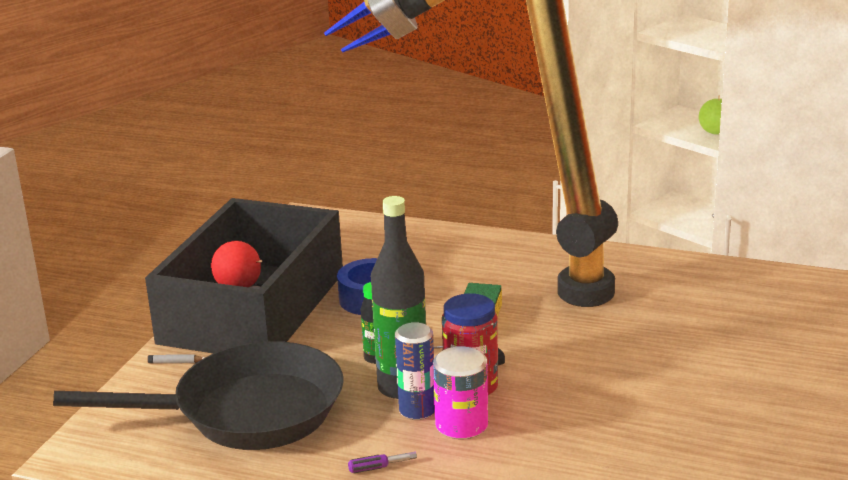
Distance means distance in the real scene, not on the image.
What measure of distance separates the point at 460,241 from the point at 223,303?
528 millimetres

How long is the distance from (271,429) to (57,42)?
3447mm

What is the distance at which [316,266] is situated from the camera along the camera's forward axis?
2177 millimetres

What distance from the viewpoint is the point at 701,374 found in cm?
197.1

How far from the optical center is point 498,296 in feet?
7.00

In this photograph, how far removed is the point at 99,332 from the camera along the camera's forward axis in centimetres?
365.0

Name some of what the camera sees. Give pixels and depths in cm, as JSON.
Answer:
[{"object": "can", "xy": [415, 370], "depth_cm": 185.0}, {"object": "marker", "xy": [173, 359], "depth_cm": 204.5}]

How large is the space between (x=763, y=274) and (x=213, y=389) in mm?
935

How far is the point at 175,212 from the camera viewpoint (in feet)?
14.19

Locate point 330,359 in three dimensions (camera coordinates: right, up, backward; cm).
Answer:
(-13.8, -17.6, -196.2)

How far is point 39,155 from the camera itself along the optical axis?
479.9cm

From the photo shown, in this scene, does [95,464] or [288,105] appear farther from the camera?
[288,105]

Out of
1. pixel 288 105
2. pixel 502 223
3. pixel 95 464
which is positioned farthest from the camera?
pixel 288 105

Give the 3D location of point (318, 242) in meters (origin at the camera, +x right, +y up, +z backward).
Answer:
(-0.172, -0.004, -2.174)

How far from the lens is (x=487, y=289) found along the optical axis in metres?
2.15

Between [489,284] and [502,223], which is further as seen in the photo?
[502,223]

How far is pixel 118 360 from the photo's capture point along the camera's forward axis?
3.52 metres

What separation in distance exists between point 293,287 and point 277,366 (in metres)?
0.15
